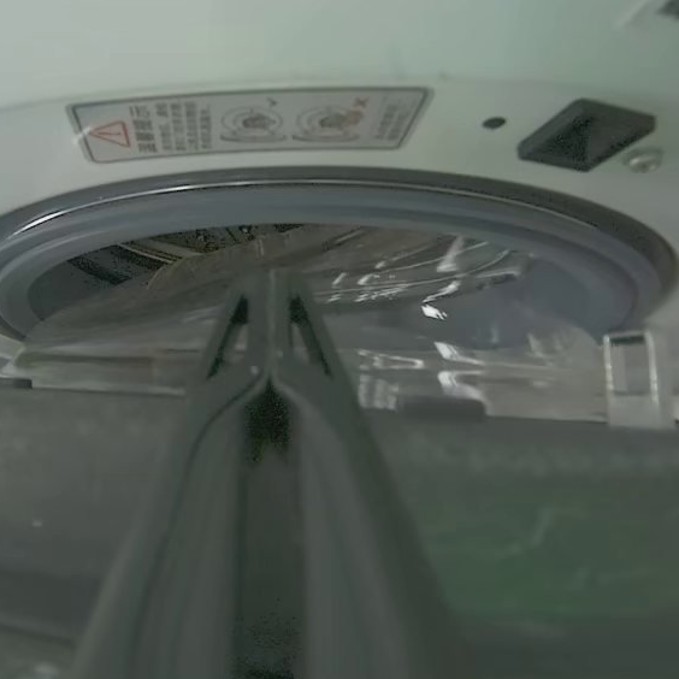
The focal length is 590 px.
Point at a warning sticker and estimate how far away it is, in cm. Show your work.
Pixel: (293, 117)
Edges: (77, 131), (418, 115)
Size in pixels = √((418 - 77)² + (131 - 115)²) = 341 px
Actual size ≈ 8.9 cm
Distance = focal length × actual size / size in pixels = 590 × 8.9 / 341 = 15.4 cm
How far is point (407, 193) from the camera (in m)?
0.182
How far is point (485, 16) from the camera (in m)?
0.096
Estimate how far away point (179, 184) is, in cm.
18.8
